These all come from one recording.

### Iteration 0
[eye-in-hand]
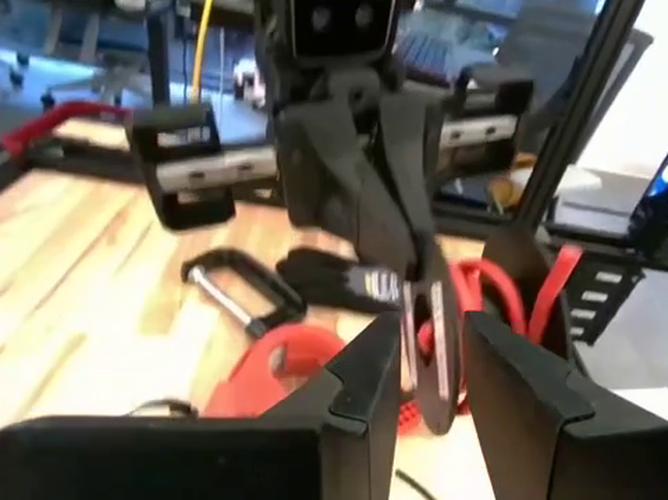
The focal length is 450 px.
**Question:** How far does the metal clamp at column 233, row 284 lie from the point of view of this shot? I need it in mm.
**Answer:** 538


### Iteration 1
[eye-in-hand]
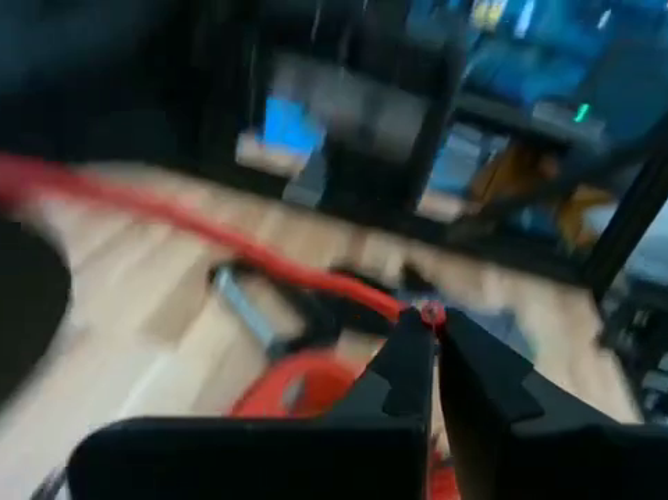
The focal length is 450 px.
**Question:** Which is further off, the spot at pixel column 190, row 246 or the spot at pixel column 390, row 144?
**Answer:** spot at pixel column 190, row 246

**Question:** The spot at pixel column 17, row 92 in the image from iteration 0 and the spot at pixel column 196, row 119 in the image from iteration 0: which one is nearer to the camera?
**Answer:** spot at pixel column 196, row 119 in the image from iteration 0

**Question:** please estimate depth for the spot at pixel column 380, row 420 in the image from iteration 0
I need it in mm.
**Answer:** 61


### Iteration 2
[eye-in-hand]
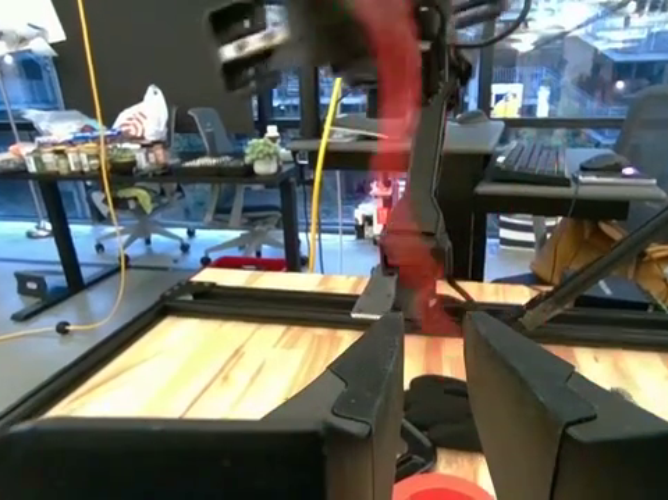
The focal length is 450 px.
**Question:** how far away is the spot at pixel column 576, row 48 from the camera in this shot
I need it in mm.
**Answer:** 2867

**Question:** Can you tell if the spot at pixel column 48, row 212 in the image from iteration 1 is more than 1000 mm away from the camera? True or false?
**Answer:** false

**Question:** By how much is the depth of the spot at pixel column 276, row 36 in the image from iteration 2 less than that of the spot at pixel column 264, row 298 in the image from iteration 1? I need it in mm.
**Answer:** 195


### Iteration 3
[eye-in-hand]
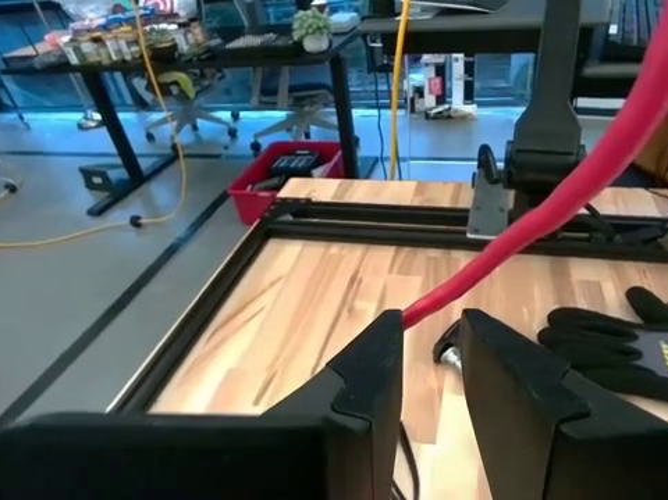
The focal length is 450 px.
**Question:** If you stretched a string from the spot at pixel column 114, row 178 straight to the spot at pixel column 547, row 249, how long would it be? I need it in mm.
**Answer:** 2817

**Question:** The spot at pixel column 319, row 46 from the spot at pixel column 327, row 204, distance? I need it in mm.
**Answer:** 1269


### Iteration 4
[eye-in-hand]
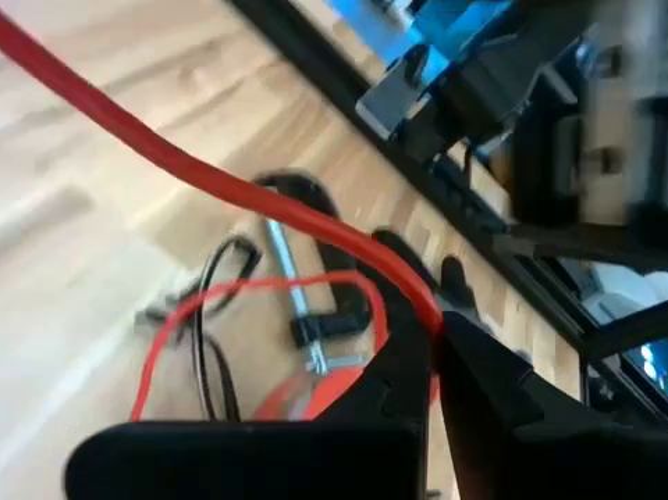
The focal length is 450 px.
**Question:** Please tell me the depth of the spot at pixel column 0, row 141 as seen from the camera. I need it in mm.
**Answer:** 279

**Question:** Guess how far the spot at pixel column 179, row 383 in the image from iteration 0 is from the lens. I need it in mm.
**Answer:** 419

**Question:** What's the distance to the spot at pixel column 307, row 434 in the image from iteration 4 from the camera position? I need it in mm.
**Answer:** 35

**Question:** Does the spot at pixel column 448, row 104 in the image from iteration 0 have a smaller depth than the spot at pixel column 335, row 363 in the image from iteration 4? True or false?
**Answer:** true

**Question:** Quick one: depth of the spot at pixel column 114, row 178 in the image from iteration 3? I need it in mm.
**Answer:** 2838

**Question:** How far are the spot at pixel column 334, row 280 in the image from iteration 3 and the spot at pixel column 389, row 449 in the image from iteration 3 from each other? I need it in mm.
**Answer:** 490

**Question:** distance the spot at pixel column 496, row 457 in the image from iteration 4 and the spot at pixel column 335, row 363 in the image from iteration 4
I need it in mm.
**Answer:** 281

